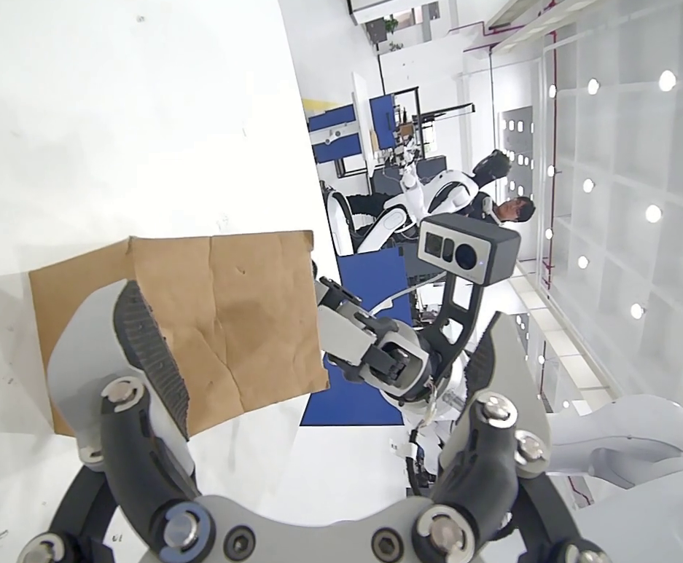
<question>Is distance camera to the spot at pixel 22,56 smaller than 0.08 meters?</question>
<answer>no</answer>
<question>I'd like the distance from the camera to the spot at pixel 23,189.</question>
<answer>about 0.153 meters</answer>
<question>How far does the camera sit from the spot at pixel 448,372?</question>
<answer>about 0.288 meters</answer>
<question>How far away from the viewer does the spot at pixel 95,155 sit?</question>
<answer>about 0.198 meters</answer>
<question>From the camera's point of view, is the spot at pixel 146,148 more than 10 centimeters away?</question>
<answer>yes</answer>
